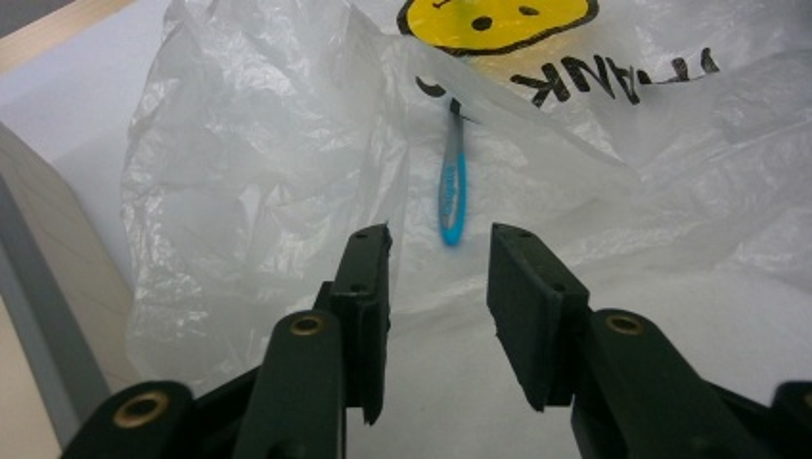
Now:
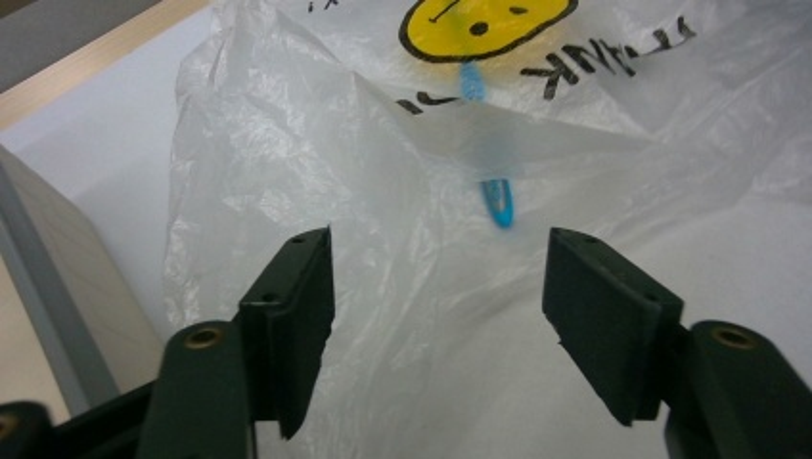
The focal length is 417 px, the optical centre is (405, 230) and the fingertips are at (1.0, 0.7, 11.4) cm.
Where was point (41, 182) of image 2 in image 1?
[18, 143]
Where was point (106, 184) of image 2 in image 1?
[87, 149]
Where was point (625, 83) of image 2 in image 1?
[622, 110]
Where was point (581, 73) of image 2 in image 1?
[573, 90]
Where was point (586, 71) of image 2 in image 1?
[580, 89]
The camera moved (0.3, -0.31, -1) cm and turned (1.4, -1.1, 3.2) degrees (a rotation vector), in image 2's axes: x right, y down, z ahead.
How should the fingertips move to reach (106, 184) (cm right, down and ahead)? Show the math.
In image 1: (87, 149)
Lens distortion: small
Without the rotation = (87, 149) rotated by (-1.4, 1.1, -3.2) degrees = (97, 178)
Parallax in x = 97 - 106 = -9 px, too small to triangulate
Depth: about 25.4 cm
Right of the camera: about -18.4 cm
Down from the camera: about -2.8 cm
Offset = (right, down, depth) - fingertips = (-18.4, -2.8, 25.4) - (1.0, 0.7, 11.4) = (-19.4, -3.5, 14.0) cm
If I closed now, would that point be between the fingertips? no
